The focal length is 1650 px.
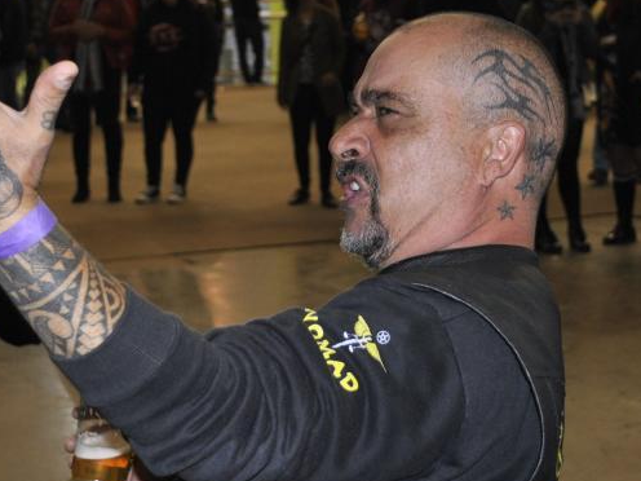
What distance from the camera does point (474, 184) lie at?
195 cm

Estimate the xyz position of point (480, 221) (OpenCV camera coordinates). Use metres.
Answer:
(0.19, -0.02, 1.96)

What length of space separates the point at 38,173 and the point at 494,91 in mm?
645

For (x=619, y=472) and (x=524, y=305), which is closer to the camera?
(x=524, y=305)

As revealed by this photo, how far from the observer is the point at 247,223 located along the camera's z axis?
1094 cm

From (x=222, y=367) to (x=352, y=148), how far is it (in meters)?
0.51

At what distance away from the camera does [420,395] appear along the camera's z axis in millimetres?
1672

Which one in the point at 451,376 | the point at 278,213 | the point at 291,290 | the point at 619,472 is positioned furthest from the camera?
the point at 278,213

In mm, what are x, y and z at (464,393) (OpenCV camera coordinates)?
(151, 161, 1732)

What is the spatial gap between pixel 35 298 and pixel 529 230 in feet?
2.38

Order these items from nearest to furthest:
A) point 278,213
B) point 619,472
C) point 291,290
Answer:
point 619,472 < point 291,290 < point 278,213

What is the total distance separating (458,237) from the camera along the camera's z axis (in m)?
1.95

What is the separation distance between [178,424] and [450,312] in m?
0.39

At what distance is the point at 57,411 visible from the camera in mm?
6702

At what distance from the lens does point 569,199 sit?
9.77 metres

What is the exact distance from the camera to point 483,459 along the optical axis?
1779 mm

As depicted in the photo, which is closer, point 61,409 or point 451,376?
point 451,376

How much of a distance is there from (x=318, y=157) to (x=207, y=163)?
1.99m

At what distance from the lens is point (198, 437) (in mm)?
1508

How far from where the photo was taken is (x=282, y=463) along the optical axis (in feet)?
5.10

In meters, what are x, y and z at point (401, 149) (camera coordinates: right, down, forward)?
(0.09, -0.11, 1.94)

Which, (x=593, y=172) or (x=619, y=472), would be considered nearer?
(x=619, y=472)

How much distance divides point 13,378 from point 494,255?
5578 millimetres
